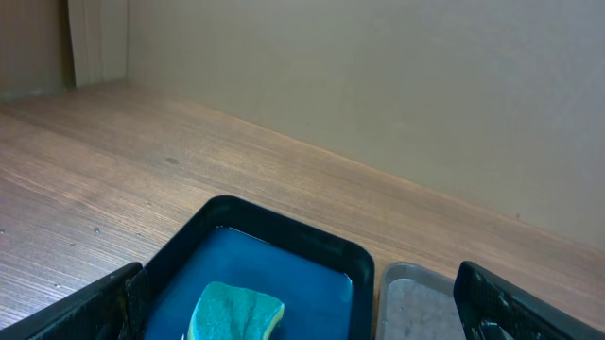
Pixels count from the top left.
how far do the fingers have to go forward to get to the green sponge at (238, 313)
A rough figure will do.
4 in.
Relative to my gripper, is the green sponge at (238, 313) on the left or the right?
Left, that's it.
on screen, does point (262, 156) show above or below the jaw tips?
In the photo, point (262, 156) is above the jaw tips.
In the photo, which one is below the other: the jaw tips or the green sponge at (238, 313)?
The green sponge at (238, 313) appears below the jaw tips in the photo.
